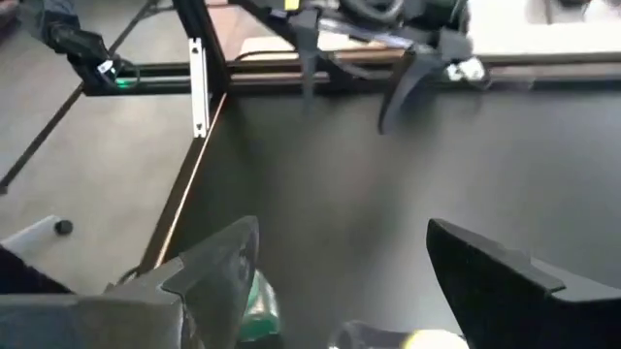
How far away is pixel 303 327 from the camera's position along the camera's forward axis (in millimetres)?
318

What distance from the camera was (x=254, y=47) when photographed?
2.073 ft

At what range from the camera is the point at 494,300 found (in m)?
0.073

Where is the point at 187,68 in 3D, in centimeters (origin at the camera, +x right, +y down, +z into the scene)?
(-25.1, -21.7, 62.4)

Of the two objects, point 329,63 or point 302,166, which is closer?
point 302,166

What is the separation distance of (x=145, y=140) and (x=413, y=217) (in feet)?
5.616

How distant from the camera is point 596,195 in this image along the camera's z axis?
382mm

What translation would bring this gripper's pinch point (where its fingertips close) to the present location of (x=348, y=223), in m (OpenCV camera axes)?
(0.033, 0.039, 0.278)

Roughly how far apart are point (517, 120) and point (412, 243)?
0.895ft

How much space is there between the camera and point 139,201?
146.1cm

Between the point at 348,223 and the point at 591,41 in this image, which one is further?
the point at 591,41

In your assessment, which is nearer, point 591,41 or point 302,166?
point 302,166

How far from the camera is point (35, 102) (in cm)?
201.6

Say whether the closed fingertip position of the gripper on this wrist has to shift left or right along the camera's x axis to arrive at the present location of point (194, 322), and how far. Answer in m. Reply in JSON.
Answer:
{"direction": "left", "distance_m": 0.035}

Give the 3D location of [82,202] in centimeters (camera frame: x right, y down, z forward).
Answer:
(-110.6, 12.1, 149.4)

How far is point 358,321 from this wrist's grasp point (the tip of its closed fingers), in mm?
246

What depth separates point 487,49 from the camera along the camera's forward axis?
1.816ft

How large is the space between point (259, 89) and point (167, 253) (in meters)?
0.330

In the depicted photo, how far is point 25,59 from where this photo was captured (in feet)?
7.887

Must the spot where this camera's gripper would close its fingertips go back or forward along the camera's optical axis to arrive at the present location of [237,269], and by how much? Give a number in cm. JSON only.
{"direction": "back", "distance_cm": 2.3}

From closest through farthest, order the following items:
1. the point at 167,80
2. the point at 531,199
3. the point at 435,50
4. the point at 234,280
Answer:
1. the point at 234,280
2. the point at 435,50
3. the point at 531,199
4. the point at 167,80

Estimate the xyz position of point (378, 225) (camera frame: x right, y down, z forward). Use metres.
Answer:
(0.079, 0.059, 0.382)

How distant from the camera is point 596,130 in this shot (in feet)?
1.457

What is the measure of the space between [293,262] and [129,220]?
1312mm

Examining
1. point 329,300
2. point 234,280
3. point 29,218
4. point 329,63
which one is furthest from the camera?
point 29,218

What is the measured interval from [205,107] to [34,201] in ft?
5.135
